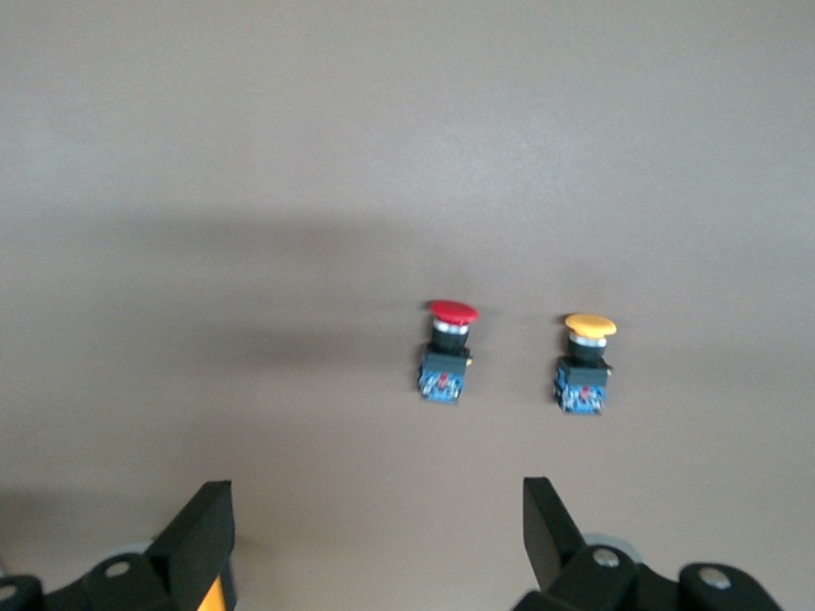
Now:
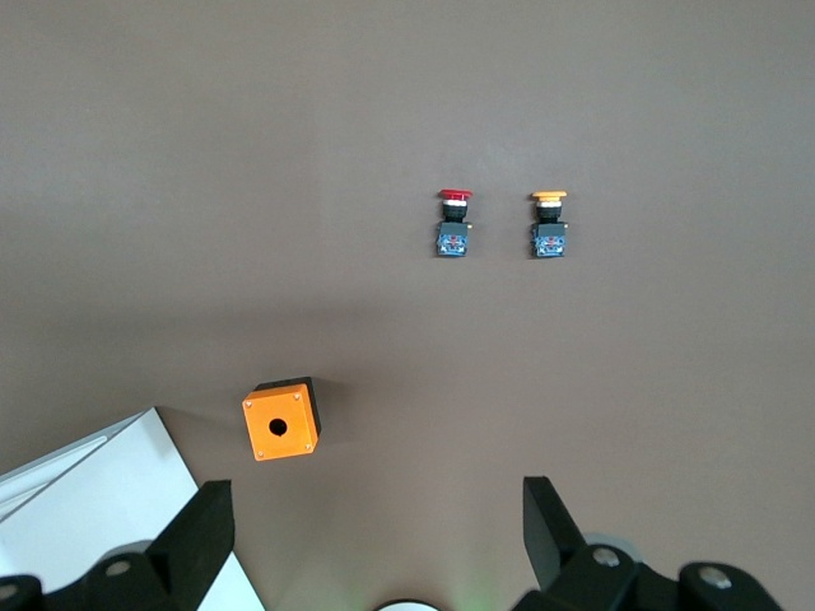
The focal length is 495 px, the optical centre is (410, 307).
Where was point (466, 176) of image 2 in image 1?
[470, 281]
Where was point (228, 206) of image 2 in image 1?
[112, 294]
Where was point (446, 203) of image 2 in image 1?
[437, 326]
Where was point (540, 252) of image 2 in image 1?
[567, 405]
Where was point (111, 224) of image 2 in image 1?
out of view
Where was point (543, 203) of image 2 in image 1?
[579, 338]
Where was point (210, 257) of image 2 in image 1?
[84, 363]
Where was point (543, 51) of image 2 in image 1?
[605, 109]
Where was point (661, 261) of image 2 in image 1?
[731, 420]
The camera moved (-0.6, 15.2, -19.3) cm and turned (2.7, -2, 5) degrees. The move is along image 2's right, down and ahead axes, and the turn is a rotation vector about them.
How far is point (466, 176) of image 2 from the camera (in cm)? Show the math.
Same point in image 1: (470, 281)
Lens distortion: small
With the camera's turn undone = (470, 281) rotated by (-2.7, 2, -5) degrees = (486, 298)
Shift in y = 298 − 176 = 122 px
Pixels from centre = 298 − 307 = -9 px
Depth = (focal length × move down − pixels from centre × move ahead) ÷ shift = (495 × 15.2 − (-9) × (-19.3)) ÷ 122 = (7524 − 173.7) ÷ 122 = 7350.3 ÷ 122 = 60.2 cm
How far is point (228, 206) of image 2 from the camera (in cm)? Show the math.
Same point in image 1: (112, 294)
Lens distortion: small
With the camera's turn undone = (112, 294) rotated by (-2.7, 2, -5) degrees = (136, 342)
Shift in y = 342 − 206 = 136 px
Pixels from centre = 342 − 307 = 35 px
Depth = (focal length × move down − pixels from centre × move ahead) ÷ shift = (495 × 15.2 − 35 × (-19.3)) ÷ 136 = (7524 − (-675.5)) ÷ 136 = 8199.5 ÷ 136 = 60.3 cm
